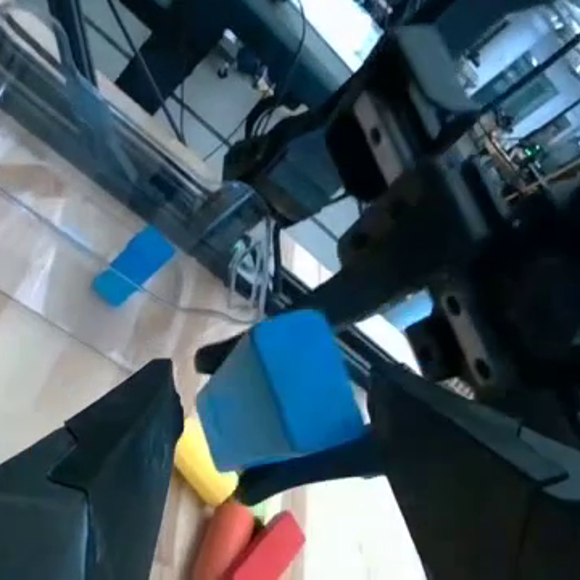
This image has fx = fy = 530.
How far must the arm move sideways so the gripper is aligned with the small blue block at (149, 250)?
7.3 cm to the left, roughly.
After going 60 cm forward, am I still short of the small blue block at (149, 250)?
No
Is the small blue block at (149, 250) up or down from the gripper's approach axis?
Move down.
